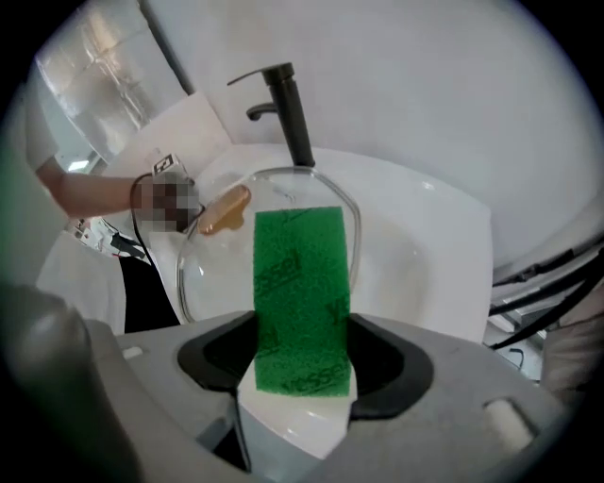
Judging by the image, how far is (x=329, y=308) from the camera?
0.100 m

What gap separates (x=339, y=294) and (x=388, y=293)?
0.075 metres

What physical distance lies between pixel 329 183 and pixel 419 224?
14.6 centimetres

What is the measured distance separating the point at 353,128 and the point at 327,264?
0.854 ft

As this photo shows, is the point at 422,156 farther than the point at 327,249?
Yes

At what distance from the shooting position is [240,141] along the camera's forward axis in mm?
431

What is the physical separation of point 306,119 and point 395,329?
0.354m

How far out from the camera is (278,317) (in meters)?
0.100

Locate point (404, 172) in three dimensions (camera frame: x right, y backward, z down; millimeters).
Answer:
(170, -196, -117)

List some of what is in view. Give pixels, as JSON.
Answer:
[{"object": "lid", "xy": [212, 254]}, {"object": "black faucet", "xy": [289, 103]}]

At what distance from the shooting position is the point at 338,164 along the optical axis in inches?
9.56

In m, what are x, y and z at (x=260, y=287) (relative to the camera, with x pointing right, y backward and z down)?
(-0.032, -0.104, 0.035)

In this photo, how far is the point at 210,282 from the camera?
20.3 cm

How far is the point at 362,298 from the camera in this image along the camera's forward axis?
0.138 m

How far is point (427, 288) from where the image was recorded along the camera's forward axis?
0.126 meters

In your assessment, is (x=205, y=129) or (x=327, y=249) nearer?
(x=327, y=249)

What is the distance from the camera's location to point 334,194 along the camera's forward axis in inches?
8.32

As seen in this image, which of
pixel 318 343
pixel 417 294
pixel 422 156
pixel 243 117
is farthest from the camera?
pixel 243 117
